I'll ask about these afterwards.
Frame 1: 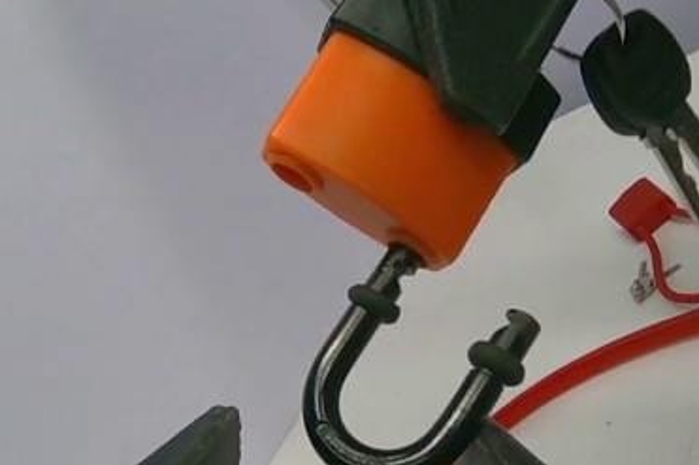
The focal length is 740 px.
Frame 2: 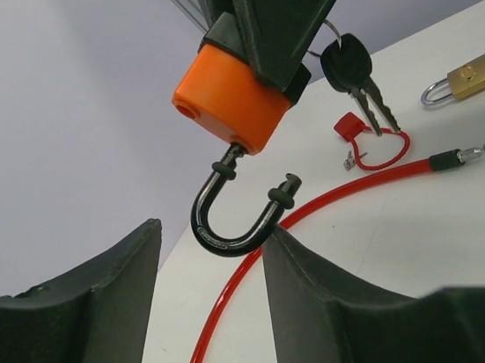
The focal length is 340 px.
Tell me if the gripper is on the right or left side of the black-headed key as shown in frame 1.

Left

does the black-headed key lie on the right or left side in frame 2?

Right

